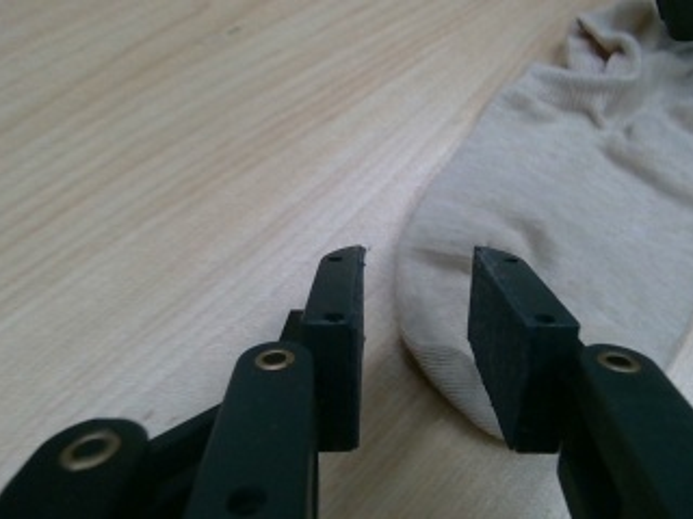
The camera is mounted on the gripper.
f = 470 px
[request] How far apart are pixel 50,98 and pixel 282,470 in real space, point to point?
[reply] 175 millimetres
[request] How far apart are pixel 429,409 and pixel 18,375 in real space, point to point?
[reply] 105 millimetres
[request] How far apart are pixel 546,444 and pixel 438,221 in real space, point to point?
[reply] 71 millimetres
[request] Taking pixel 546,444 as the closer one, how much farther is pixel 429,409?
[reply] 42 millimetres
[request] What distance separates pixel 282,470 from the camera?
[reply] 51 millimetres
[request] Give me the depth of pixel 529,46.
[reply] 179 millimetres
